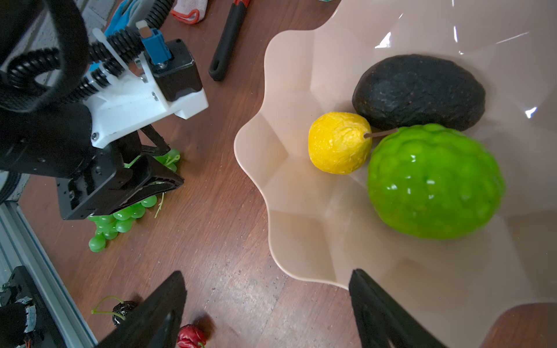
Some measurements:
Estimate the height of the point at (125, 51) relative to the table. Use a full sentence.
Measured up from the table, the point at (125, 51) is at 14 centimetres.

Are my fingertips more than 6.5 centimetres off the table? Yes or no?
Yes.

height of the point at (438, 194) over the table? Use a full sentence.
The point at (438, 194) is 8 centimetres above the table.

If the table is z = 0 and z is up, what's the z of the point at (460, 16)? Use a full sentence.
Measured up from the table, the point at (460, 16) is at 4 centimetres.

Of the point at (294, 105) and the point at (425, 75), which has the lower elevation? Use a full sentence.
The one that's lower is the point at (294, 105).

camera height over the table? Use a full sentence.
The lens's height over the table is 21 centimetres.

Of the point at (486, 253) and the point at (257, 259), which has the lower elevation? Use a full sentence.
The one that's lower is the point at (257, 259).

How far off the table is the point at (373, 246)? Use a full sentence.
Measured up from the table, the point at (373, 246) is at 3 centimetres.

